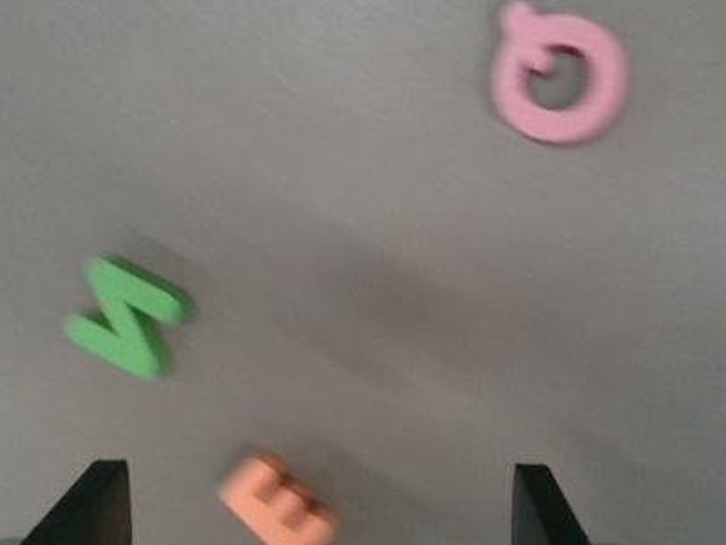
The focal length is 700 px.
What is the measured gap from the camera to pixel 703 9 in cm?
17.8

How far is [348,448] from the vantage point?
0.220 meters

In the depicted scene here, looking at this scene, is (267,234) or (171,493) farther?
(171,493)

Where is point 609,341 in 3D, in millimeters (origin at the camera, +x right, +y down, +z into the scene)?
(70, 19, 199)

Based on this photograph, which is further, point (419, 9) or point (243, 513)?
point (243, 513)

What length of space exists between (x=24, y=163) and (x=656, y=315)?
0.644 ft

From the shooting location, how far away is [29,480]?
24.4cm

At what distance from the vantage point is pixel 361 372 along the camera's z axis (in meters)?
0.214

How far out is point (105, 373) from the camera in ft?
0.756

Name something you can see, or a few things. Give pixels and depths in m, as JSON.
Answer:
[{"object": "green letter", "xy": [129, 314], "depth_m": 0.217}, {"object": "orange letter", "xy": [277, 507], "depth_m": 0.221}]

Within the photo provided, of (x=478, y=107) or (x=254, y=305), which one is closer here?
(x=478, y=107)

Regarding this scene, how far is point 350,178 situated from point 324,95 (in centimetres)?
2.5

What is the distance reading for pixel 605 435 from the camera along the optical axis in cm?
20.5

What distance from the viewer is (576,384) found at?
203mm

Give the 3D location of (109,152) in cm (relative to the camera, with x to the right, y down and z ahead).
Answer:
(-7.8, -3.7, 21.5)

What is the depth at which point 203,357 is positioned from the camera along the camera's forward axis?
22.3cm

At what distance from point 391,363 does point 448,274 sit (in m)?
0.032
